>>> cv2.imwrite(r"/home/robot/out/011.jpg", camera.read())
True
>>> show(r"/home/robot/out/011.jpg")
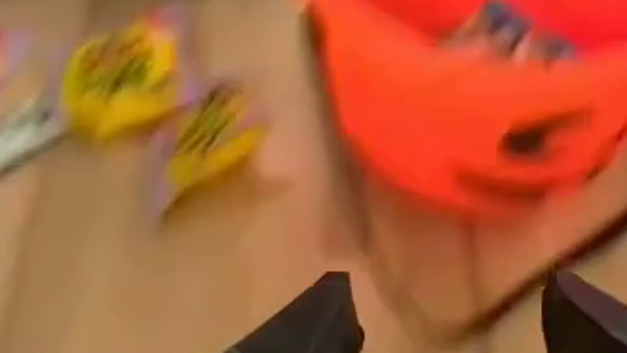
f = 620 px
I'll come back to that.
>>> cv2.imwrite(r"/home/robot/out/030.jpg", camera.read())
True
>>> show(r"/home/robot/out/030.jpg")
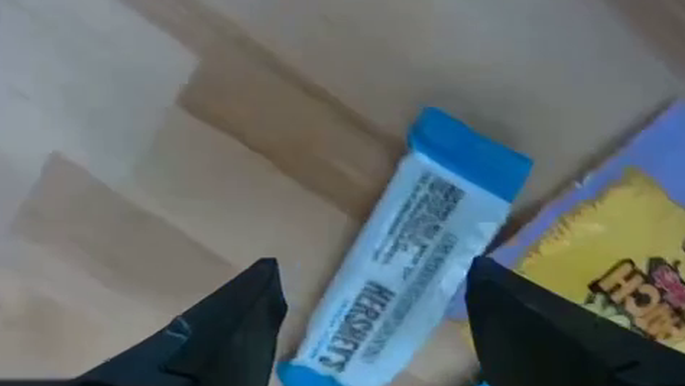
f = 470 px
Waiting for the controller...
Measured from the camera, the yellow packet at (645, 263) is 12.9 cm away.
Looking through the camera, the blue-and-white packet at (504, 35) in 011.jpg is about 29.3 cm away.
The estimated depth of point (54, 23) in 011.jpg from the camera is 39.3 cm.
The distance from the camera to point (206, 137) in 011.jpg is 30.5 cm.
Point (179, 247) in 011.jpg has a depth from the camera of 30.5 cm.
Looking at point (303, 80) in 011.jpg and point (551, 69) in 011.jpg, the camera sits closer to point (551, 69) in 011.jpg.
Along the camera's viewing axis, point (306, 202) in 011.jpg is 30.8 cm out.
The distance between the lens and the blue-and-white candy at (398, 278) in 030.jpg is 12.4 cm.
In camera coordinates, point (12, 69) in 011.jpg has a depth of 37.6 cm.
